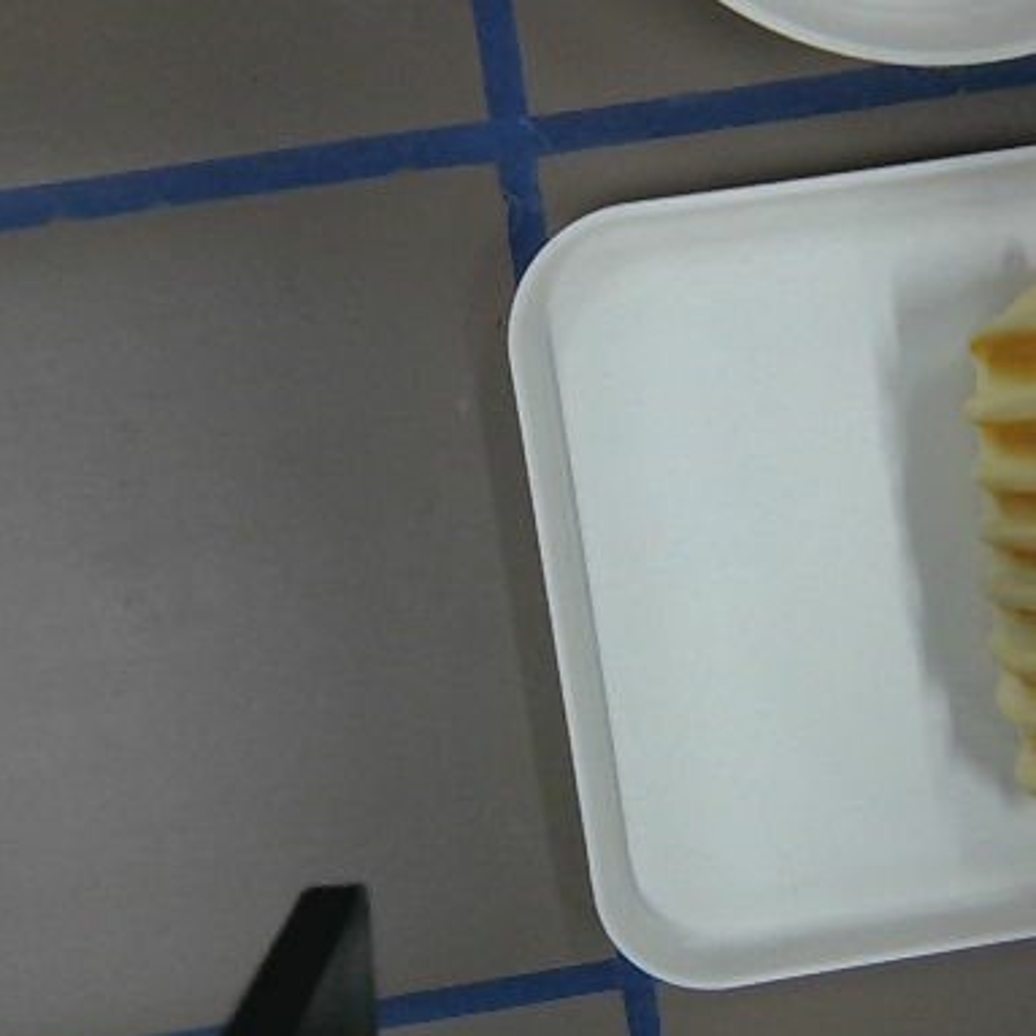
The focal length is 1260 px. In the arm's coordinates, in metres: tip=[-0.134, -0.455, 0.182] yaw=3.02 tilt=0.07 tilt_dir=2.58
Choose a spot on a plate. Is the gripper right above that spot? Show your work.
Plate: at (745, 371)
Going straight down, the gripper lands at: (651, 569)
Error right in the picture ≈ 0.027 m
Error up in the picture ≈ 0.054 m
Picture right, in the arm's axes = (cos(yaw), sin(yaw)) = (cos(3.02), sin(3.02)) = (-0.993, 0.121)
Picture up, in the arm's axes = (-sin(yaw), cos(yaw)) = (-0.121, -0.993)
Move = error right * picture right + error up * picture up = 0.027 * (-0.993, 0.121) + 0.054 * (-0.121, -0.993) = (-0.033, -0.050) m
New position = tip + move = (-0.134, -0.455) + (-0.033, -0.050) = (-0.167, -0.505) m
Length of the move = sqrt((-0.033)^2 + (-0.050)^2) = 0.060 m
Lined up (within 0.02 m)? 0.060 >= 0.02, so no
